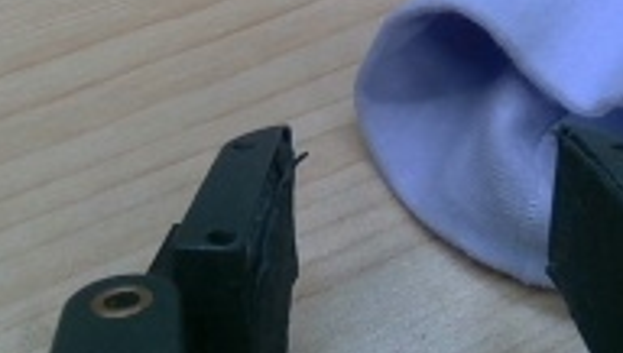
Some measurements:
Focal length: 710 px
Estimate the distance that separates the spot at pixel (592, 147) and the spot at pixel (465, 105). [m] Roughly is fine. Approximately 0.05 meters
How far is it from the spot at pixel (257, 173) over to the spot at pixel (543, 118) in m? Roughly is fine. Approximately 0.06 meters
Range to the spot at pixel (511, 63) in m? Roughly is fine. Approximately 0.13 meters
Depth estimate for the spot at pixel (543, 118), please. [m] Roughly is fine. Approximately 0.12 meters
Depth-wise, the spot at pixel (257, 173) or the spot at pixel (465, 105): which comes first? The spot at pixel (257, 173)
